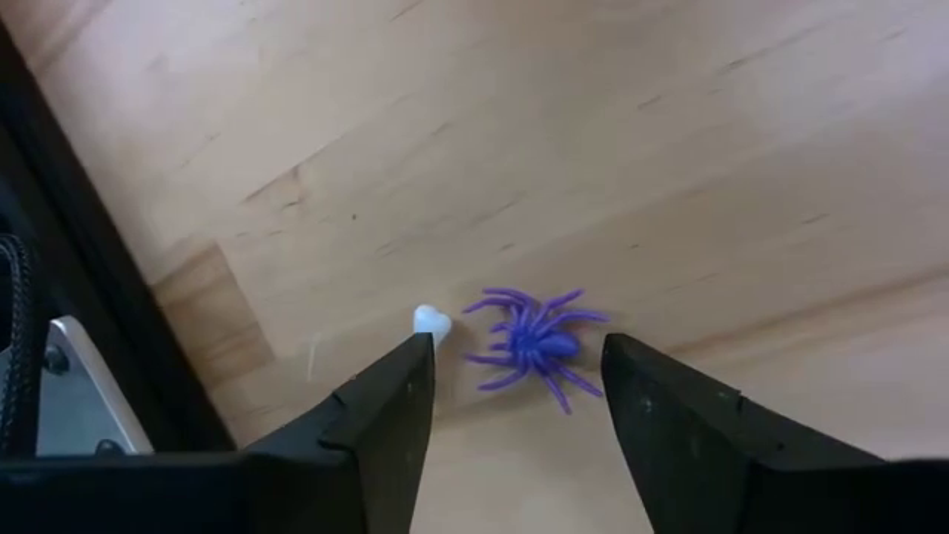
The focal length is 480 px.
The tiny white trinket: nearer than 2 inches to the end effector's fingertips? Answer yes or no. Yes.
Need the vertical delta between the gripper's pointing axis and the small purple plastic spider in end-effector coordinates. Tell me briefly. Jog 0.1 inches up.
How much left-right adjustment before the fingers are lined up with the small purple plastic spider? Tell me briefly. Looks like 0.1 inches to the right.
